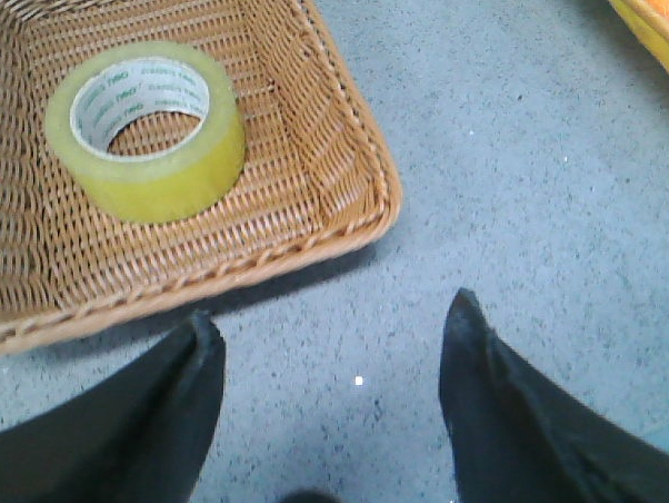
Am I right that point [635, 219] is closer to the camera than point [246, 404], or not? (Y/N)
N.

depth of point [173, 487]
Around 9.1 cm.

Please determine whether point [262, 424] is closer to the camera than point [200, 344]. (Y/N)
N.

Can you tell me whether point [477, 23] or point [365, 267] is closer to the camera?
Point [365, 267].

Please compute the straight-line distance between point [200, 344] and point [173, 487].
Around 2.4 cm.

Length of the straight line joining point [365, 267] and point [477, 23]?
Around 25.0 cm.

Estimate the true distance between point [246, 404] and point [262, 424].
Around 1.5 cm.

